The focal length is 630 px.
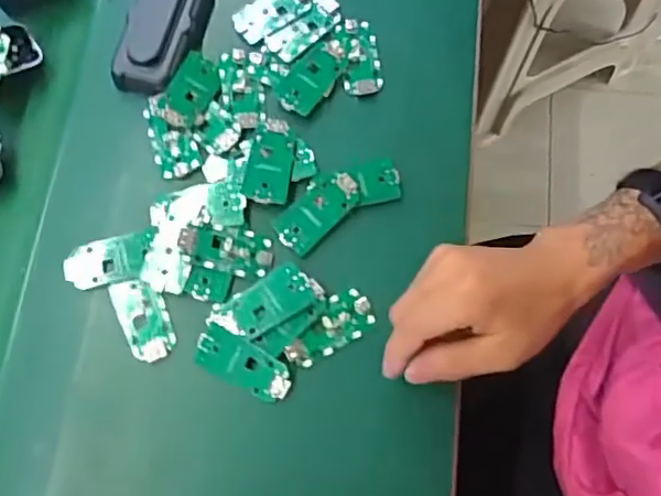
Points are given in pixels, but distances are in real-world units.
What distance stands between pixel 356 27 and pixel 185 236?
210mm

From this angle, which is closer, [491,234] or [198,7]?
[198,7]

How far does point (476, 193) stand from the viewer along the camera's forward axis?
3.831 ft

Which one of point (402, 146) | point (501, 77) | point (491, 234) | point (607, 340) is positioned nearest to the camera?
point (402, 146)

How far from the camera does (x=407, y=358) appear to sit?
376 mm

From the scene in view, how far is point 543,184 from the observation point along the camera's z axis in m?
1.18

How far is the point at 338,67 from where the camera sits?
0.46m

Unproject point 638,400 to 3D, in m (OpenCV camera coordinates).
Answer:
(0.239, 0.118, 0.501)

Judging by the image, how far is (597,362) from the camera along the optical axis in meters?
0.55

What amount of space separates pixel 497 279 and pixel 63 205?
1.015 ft

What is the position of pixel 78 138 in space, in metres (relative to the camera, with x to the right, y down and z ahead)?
(-0.193, -0.084, 0.473)

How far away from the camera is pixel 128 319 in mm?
418

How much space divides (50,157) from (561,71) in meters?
0.92

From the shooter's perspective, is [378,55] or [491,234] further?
[491,234]

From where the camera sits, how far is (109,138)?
470 mm

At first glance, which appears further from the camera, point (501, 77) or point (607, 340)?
point (501, 77)

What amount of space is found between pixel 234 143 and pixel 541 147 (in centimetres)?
89.5

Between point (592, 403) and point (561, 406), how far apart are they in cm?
2.5

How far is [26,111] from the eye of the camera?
1.553 feet

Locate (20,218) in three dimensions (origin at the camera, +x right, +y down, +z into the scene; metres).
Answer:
(-0.231, -0.022, 0.462)

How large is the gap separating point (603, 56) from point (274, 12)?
84.6 cm

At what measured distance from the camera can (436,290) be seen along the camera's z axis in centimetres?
36.3

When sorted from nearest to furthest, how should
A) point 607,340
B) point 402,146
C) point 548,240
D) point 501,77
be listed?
1. point 548,240
2. point 402,146
3. point 607,340
4. point 501,77
